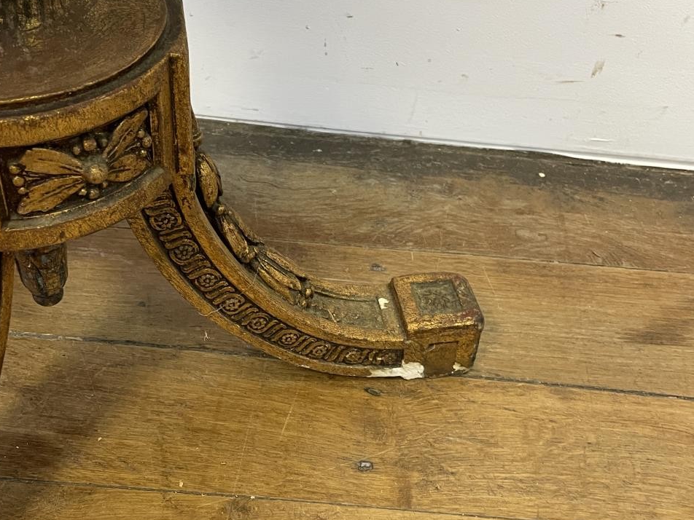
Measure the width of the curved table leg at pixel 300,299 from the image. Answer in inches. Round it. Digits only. 3
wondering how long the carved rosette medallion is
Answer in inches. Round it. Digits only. 4
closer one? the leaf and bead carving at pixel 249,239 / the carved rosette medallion carved rosette medallion
